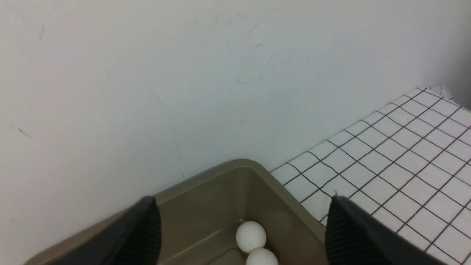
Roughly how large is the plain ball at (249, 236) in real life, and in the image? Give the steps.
Real size ≈ 3.9 cm
Edges: (236, 242), (264, 230)
Size in the image = √((264 - 236)² + (242 - 230)²) = 30 px
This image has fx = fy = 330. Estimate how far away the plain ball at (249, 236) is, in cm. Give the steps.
Depth = focal length × real size / size in the image = 330 × 3.9 / 30 = 42.9 cm
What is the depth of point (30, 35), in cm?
23.7
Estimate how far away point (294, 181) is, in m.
0.54
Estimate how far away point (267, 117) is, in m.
0.47
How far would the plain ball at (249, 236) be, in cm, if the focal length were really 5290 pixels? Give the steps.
Depth = focal length × real size / size in the image = 5290 × 3.9 / 30 = 687.7 cm
